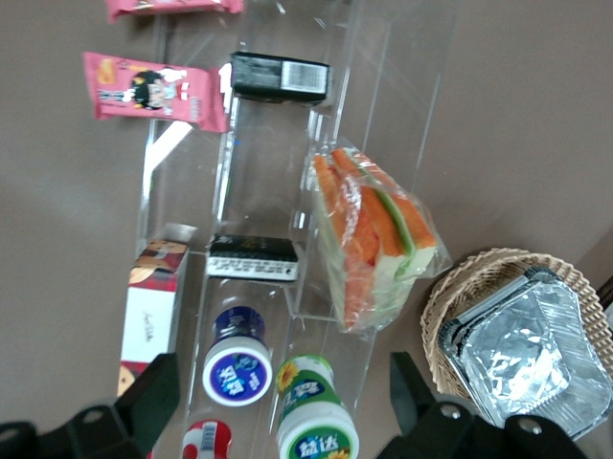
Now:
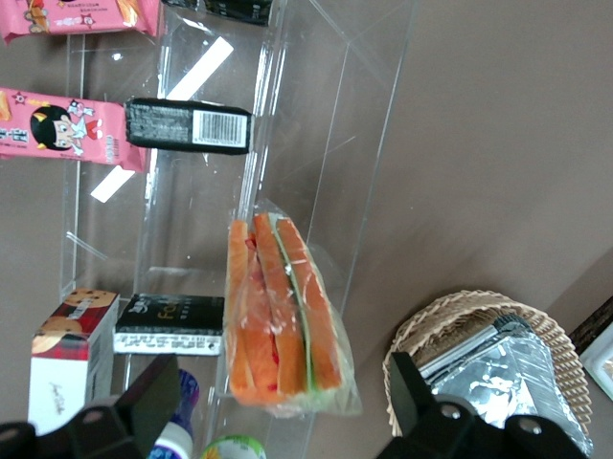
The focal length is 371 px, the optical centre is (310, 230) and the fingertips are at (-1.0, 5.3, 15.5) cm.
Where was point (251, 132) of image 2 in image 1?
[330, 80]
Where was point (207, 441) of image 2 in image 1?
[281, 360]
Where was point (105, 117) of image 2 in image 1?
[192, 80]
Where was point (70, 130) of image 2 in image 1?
[162, 92]
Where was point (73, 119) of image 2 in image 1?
[165, 82]
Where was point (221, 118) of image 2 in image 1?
[306, 68]
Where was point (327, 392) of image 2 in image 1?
[424, 251]
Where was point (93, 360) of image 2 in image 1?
[177, 294]
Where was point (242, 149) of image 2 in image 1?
[322, 95]
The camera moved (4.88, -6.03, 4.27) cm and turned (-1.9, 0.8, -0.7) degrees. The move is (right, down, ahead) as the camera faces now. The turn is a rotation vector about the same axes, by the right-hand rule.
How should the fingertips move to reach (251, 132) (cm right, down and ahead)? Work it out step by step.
In image 1: (330, 80)
Lens distortion: small
Without the rotation = (330, 80) rotated by (1.9, -0.8, 0.7) degrees = (327, 66)
Parallax in x = 327 − 251 = 76 px
Pixels from centre = 327 − 310 = 17 px
Depth = (focal length × move right − pixels from centre × move ahead) / parallax = (371 × 4.88 − 17 × 4.27) / 76 = (1810.48 − 72.59) / 76 = 1737.89 / 76 = 22.9 cm
Right of the camera = (x − centre x) × depth / focal length = (251 − 310) × 22.9 / 371 = -3.6 cm
Down from the camera = (y − centre y) × depth / focal length = (132 − 230) × 22.9 / 371 = -6.0 cm
From the fingertips = (right, down, depth) − fingertips = (-3.6, -6.0, 22.9) − (-1.0, 5.3, 15.5) = (-2.6, -11.3, 7.4) cm
Between the fingers? no
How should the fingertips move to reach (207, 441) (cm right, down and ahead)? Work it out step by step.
In image 1: (281, 360)
Lens distortion: small
Without the rotation = (281, 360) rotated by (1.9, -0.8, 0.7) degrees = (275, 346)
Parallax in y = 346 − 441 = -95 px
Pixels from centre = 346 − 230 = 116 px
Depth = (focal length × move down − pixels from centre × move ahead) / parallax = (371 × (-6.03) − 116 × 4.27) / (-95) = (-2237.13 − 495.32) / (-95) = -2732.45 / (-95) = 28.8 cm
Right of the camera ≈ -8.1 cm
Down from the camera ≈ 16.7 cm
From the fingertips = (right, down, depth) − fingertips = (-8.1, 16.7, 28.8) − (-1.0, 5.3, 15.5) = (-7.1, 11.4, 13.3) cm
Between the fingers? no
